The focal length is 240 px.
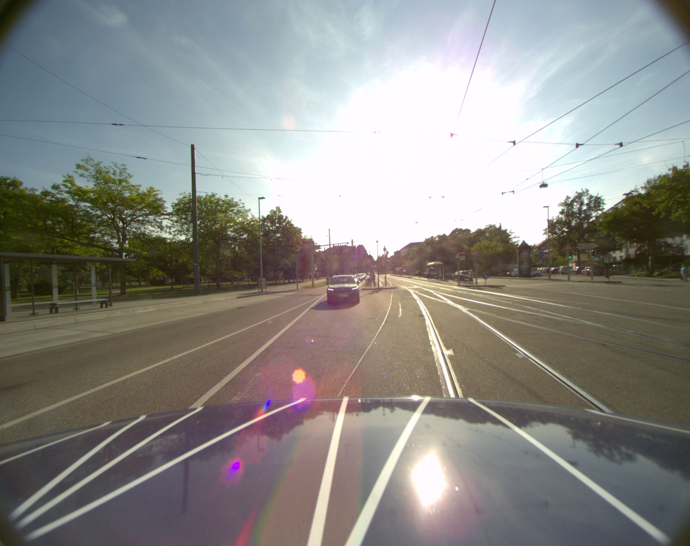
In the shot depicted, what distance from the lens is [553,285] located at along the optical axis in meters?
19.0

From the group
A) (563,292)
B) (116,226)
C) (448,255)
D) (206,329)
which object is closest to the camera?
(206,329)

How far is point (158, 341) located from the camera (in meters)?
6.90

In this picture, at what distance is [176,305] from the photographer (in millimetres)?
13493

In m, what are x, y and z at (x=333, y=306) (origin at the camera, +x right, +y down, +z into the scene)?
(-0.67, 1.62, 12.62)

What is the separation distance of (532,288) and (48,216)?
35.6 metres

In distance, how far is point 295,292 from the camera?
80.1 feet

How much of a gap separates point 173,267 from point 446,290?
1692 inches

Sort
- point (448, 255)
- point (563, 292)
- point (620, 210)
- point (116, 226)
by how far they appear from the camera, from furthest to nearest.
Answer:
point (448, 255)
point (620, 210)
point (116, 226)
point (563, 292)

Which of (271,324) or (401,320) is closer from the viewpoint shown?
(401,320)

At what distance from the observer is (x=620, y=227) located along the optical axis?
28128 millimetres

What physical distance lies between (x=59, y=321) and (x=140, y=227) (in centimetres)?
1609

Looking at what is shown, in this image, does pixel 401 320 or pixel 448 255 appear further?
pixel 448 255

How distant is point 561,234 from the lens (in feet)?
165

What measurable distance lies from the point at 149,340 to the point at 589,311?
14.2 meters

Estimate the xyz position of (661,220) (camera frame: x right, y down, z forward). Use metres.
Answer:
(34.27, -5.97, 26.35)

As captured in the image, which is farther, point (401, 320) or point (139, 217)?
point (139, 217)

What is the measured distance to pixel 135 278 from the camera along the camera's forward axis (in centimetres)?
7046

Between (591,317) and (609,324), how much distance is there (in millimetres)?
1081

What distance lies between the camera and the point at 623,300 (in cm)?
1037

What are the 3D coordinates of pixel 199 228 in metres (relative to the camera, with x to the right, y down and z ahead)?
(-16.38, -5.23, 26.96)

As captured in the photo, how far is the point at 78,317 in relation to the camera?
10213 mm

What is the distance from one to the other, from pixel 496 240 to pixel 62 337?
63.0 m
